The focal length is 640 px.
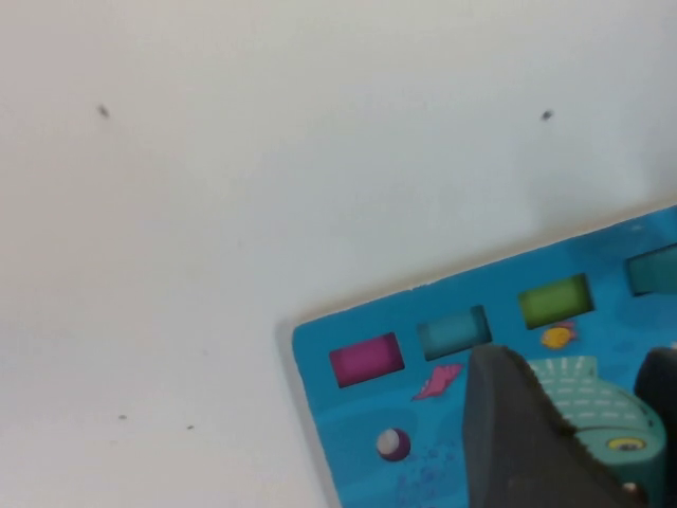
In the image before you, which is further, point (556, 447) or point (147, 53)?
point (147, 53)

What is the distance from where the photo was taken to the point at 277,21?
22.0 cm

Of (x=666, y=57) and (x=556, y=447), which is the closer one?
(x=556, y=447)

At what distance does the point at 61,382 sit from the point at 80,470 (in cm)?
3.3

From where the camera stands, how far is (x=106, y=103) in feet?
0.736

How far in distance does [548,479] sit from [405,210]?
0.166 meters

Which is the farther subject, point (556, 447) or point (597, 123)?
point (597, 123)

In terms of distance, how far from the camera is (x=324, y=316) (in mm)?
232

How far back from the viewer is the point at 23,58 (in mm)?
223

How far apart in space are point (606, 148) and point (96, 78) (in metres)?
0.177

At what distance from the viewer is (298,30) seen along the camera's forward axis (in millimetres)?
220

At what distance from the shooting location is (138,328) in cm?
23.4

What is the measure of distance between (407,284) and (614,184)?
0.078 m

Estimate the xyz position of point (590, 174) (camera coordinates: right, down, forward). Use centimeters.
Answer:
(8.9, -3.0, 22.3)

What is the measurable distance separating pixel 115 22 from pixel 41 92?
3.5 cm

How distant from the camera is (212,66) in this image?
0.729 ft

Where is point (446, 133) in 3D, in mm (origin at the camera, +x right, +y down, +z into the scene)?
(40, -45, 224)

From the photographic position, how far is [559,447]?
0.258 feet

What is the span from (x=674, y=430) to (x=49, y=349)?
0.205 metres

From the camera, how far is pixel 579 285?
22.3 cm

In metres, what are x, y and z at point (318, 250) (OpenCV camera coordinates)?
(-0.005, -0.004, 0.232)
